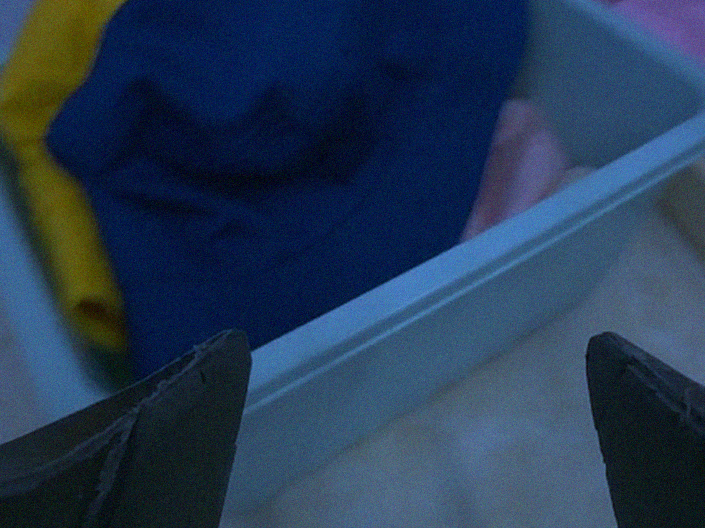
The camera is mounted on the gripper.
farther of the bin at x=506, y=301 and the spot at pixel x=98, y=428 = bin at x=506, y=301
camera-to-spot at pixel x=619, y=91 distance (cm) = 31.0
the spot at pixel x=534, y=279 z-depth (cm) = 28.7
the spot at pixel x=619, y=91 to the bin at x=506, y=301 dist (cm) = 12.3
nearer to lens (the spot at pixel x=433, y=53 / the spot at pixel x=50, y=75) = spot at pixel x=50, y=75
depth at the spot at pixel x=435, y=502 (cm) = 30.5
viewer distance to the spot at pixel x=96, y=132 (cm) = 26.9
